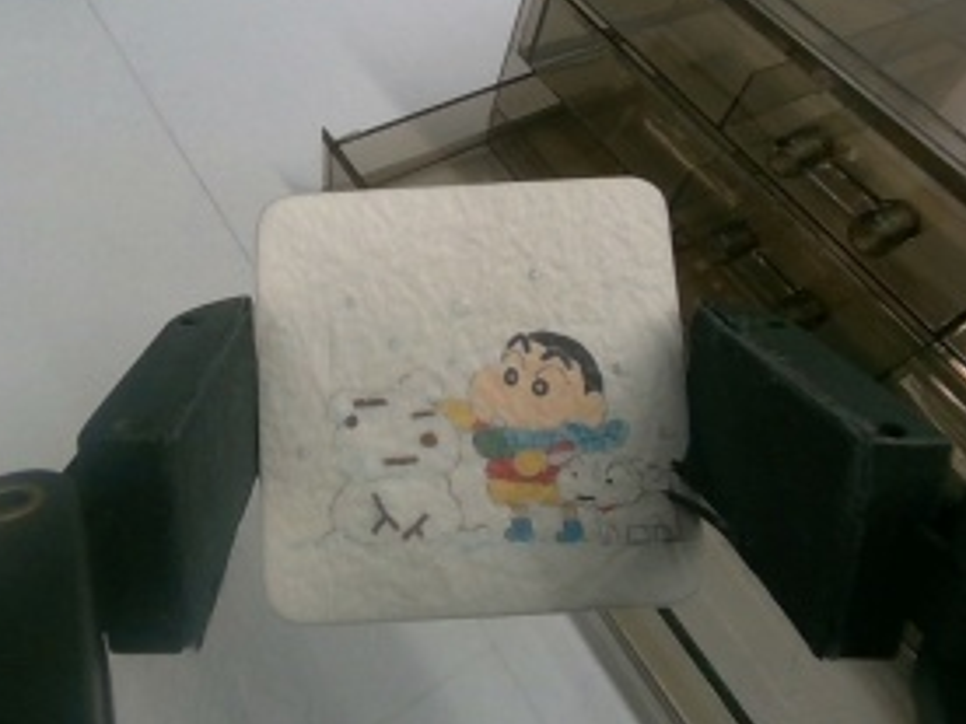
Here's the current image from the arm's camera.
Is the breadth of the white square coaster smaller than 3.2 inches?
Yep.
